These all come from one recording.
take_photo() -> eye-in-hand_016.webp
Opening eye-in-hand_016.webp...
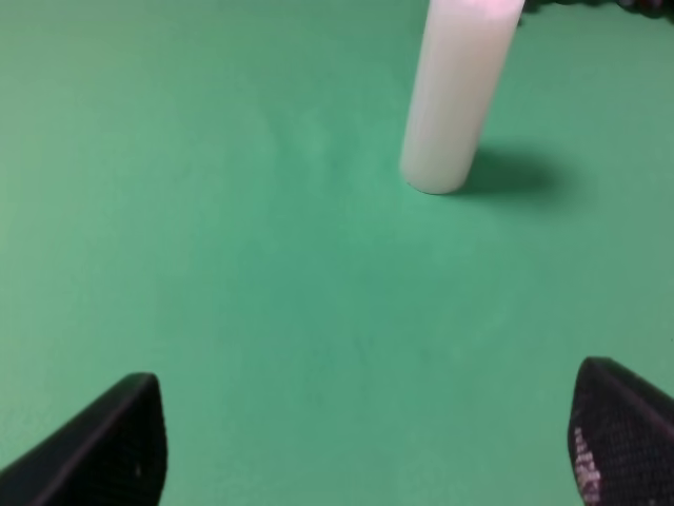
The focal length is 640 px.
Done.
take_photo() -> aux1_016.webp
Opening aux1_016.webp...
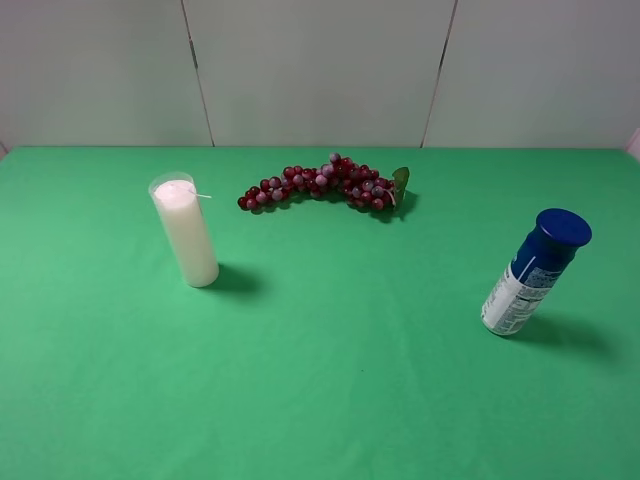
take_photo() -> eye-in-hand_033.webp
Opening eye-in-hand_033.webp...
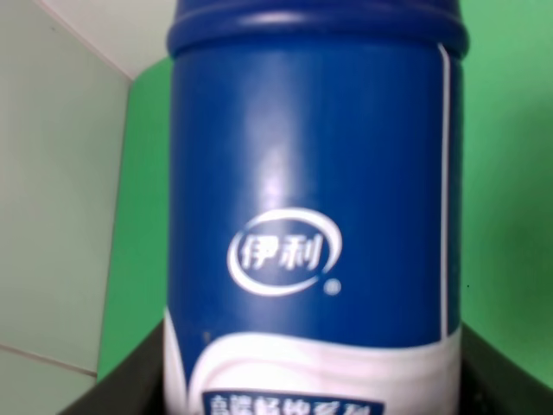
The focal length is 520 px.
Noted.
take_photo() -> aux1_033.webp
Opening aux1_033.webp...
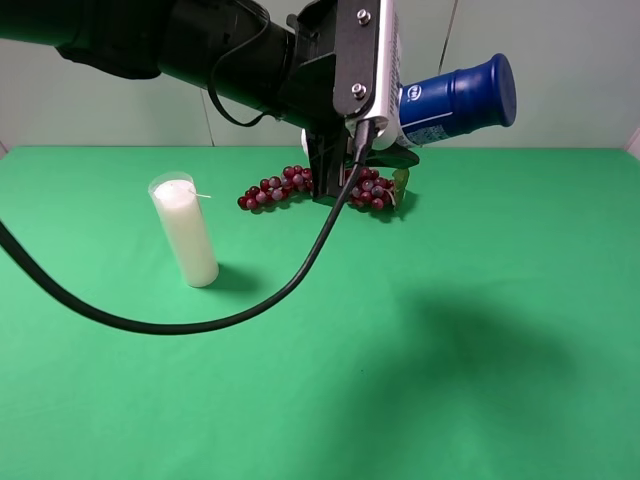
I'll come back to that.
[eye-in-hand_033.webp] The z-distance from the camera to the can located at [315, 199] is 7.3 cm.
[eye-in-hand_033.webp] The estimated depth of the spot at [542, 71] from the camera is 30.9 cm.
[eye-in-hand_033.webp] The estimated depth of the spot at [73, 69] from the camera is 59.6 cm.
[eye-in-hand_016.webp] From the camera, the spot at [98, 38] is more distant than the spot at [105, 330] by 17.1 cm.
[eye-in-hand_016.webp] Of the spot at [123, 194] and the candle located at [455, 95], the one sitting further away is the spot at [123, 194].
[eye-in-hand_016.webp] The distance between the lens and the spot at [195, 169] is 43.0 cm.
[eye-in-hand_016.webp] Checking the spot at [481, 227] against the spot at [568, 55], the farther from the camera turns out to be the spot at [568, 55].
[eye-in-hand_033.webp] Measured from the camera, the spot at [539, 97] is 30.2 cm away.
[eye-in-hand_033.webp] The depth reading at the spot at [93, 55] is 63.0 cm.
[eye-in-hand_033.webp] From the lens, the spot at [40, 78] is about 55.3 cm away.
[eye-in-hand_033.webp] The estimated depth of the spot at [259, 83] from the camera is 7.4 cm.
